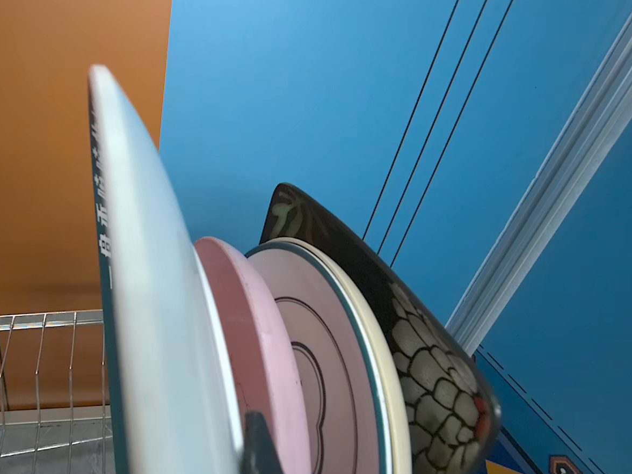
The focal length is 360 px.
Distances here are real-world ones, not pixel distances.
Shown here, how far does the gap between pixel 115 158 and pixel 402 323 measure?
16.9 centimetres

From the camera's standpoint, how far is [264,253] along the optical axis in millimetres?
252

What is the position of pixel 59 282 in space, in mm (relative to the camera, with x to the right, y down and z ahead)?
(-343, 58, 421)

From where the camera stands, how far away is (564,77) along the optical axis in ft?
1.910

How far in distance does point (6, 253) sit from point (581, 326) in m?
0.804

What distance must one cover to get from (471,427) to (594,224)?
1.873 ft

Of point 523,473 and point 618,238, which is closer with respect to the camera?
point 618,238

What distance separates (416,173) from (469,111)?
3.83 inches

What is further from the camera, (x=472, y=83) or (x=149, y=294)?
(x=472, y=83)

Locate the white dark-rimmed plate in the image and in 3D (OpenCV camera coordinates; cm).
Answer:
[157, 304], at (-3.1, 1.2, 6.5)

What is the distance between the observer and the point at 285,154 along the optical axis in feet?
1.540

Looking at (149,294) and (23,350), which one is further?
(23,350)

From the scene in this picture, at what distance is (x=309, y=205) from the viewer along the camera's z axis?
9.71 inches

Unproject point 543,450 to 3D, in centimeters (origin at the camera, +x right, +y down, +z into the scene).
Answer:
(33.4, 30.7, 67.6)

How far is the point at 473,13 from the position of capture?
18.90 inches

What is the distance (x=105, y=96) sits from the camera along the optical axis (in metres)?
0.079

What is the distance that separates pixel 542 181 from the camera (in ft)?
2.150

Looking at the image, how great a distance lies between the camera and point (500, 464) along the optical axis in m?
0.731
